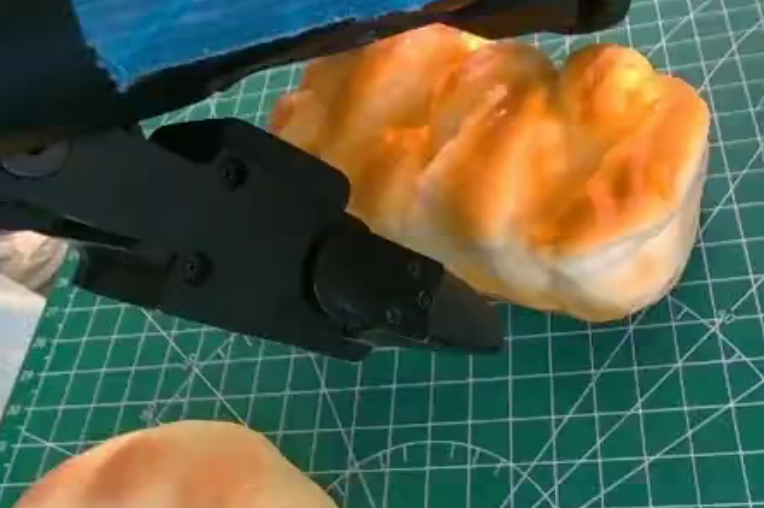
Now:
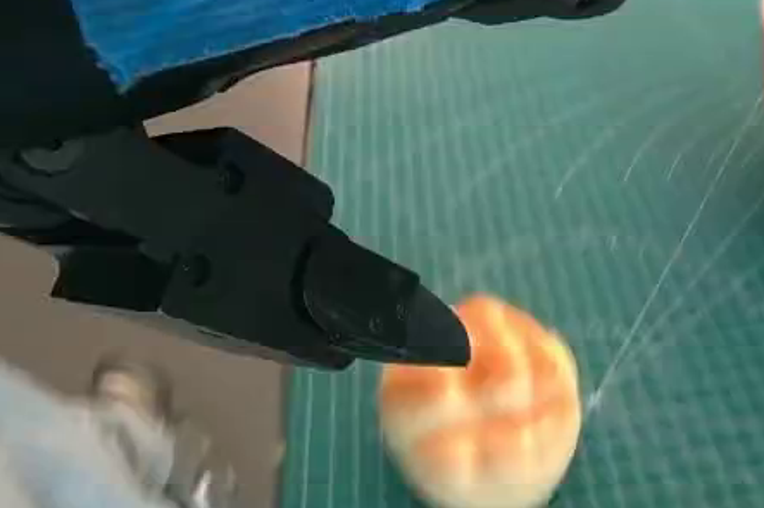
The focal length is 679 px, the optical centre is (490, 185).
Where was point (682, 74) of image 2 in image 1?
out of view
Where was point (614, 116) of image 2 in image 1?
out of view
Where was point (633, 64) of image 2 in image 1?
out of view
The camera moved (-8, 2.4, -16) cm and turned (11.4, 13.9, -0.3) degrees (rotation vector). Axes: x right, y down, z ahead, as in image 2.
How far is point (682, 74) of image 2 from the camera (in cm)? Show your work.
Match in image 1: out of view, so can't triangulate
Depth by eye ≈ 41.3 cm
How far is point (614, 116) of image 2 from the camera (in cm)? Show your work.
Match in image 1: out of view, so can't triangulate
Depth by eye ≈ 38.9 cm
